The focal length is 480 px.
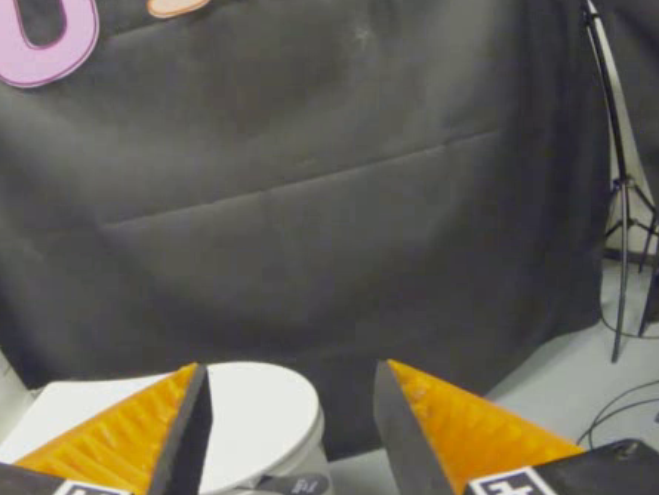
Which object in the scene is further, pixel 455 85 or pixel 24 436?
pixel 455 85

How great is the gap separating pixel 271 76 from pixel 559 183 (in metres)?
0.666

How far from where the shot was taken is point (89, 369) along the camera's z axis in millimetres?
917

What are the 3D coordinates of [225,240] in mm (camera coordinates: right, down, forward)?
(-187, -11, 857)

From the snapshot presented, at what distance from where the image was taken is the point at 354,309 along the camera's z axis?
0.937 metres

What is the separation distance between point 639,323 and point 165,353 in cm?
109.7

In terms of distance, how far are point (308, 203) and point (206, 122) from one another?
0.806ft

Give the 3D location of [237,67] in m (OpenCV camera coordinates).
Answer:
(-0.157, -0.350, 0.753)

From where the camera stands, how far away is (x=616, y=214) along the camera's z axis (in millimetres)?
1124

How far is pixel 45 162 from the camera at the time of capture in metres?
0.762

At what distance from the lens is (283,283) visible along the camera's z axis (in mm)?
899

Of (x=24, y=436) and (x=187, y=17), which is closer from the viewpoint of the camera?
(x=24, y=436)

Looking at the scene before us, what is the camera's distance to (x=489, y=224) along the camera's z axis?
91.9 cm

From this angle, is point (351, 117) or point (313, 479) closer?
point (313, 479)

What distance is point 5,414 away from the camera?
0.509m

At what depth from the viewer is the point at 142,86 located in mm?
741

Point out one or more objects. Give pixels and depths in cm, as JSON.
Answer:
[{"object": "thin black stand", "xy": [622, 206], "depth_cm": 106.7}, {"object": "pale floor", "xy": [564, 384], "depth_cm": 92.6}]

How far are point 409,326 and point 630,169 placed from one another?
75.4 centimetres
